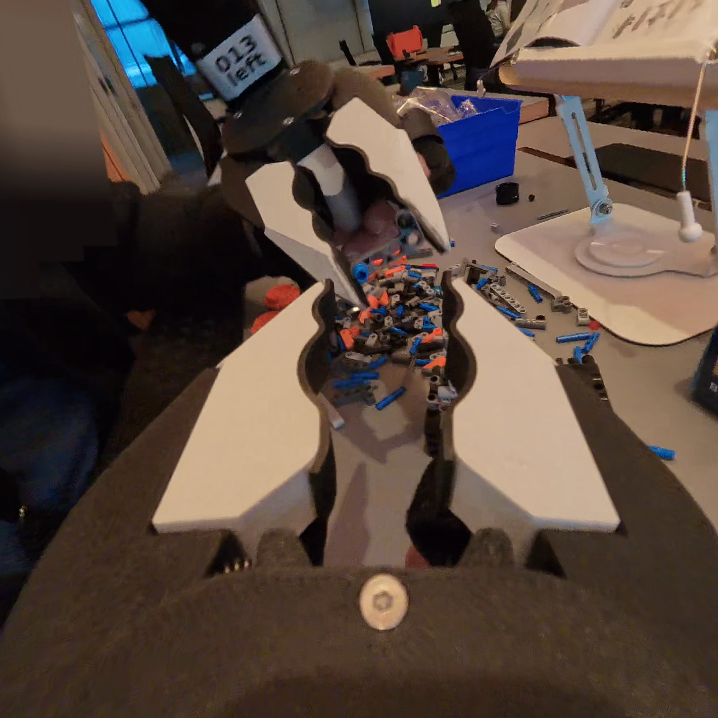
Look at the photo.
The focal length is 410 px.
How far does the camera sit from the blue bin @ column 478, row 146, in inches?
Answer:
21.5 in
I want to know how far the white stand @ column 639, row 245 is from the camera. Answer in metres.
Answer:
0.349 m
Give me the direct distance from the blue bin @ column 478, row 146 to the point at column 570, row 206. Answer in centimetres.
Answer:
16.7 cm
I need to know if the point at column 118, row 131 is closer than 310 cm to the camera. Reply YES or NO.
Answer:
NO
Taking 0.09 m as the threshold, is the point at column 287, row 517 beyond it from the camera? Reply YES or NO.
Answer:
NO
